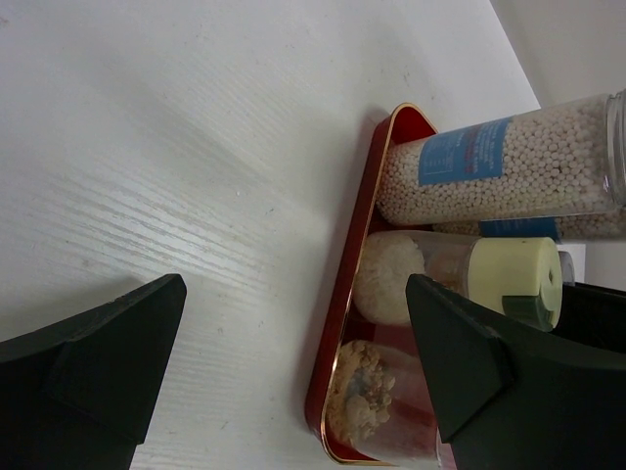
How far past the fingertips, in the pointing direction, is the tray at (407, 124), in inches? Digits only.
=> 7
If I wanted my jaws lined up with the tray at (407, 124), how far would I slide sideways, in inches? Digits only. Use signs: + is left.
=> -3
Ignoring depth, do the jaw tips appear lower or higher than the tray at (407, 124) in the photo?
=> lower
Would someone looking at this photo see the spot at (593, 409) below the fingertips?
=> yes
